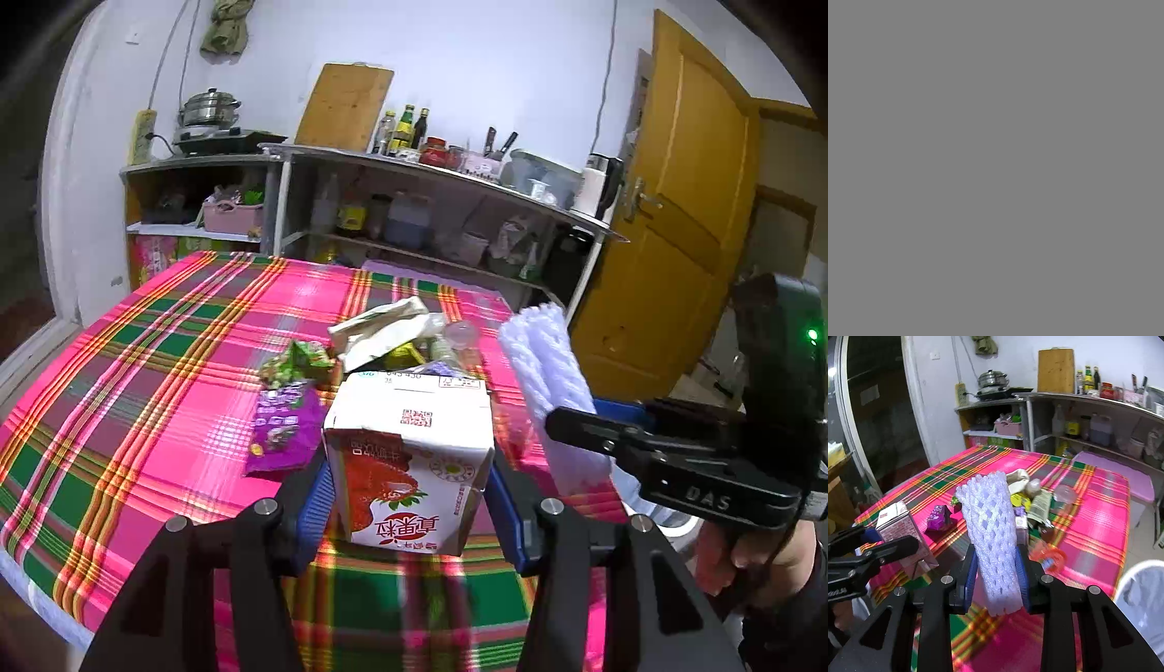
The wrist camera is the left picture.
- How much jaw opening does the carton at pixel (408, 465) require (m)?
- ~0.051 m
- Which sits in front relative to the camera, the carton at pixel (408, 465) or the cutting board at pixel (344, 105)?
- The carton
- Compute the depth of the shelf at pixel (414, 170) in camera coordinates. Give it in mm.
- ~825 mm
